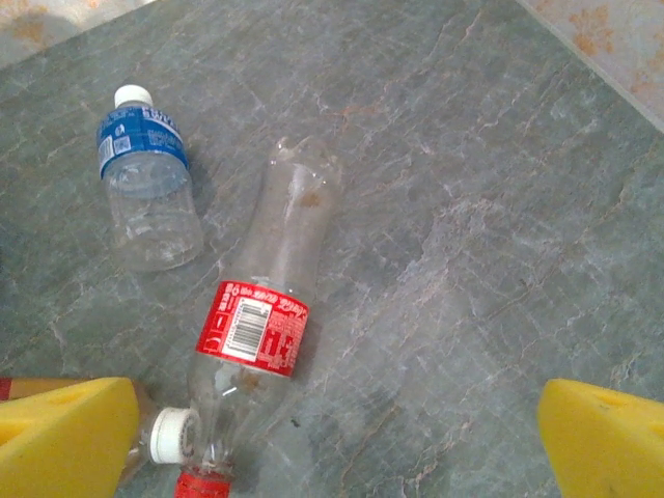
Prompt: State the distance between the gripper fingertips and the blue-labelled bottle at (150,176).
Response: My estimate: 254 mm.

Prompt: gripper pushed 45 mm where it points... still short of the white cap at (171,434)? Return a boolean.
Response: True

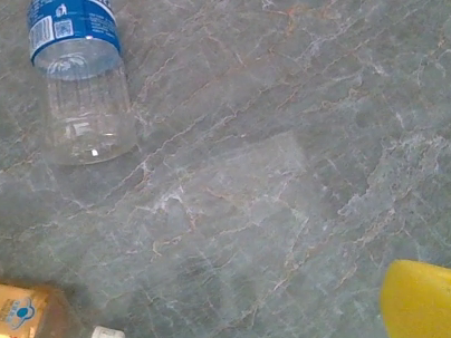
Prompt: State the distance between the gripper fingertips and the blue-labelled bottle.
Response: My estimate: 208 mm.

